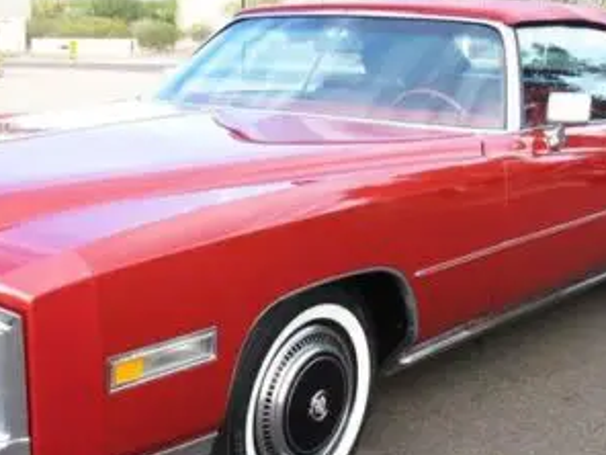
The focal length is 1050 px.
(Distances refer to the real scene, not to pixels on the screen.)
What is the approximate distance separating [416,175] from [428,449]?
3.24 ft

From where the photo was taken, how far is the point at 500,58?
4020 mm

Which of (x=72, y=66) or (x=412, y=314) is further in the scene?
(x=72, y=66)

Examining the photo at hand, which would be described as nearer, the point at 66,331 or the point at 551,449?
the point at 66,331

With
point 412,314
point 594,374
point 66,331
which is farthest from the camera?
point 594,374

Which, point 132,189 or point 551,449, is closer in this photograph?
point 132,189

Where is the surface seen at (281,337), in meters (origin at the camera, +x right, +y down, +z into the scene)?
(-0.06, 0.30, 2.91)

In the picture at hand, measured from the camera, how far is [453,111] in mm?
3895

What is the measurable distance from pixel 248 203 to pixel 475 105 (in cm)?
143

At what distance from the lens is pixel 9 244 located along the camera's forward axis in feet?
7.84

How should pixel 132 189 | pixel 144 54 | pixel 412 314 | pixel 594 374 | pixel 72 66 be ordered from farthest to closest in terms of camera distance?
1. pixel 144 54
2. pixel 72 66
3. pixel 594 374
4. pixel 412 314
5. pixel 132 189

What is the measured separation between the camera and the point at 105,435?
2.38m

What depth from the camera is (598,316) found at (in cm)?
533

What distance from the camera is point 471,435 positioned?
3794 millimetres

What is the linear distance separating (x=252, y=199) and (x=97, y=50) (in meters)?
50.0

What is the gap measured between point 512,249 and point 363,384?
84 centimetres

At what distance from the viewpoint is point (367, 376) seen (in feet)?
11.0

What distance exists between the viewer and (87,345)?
90.1 inches

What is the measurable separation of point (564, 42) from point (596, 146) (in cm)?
51

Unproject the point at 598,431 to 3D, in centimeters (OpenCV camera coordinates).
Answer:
(106, 73, 386)

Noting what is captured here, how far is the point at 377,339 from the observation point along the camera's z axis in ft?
11.4

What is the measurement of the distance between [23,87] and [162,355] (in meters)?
19.4

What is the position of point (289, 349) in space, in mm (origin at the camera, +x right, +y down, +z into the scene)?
(-39, 346, 2985)
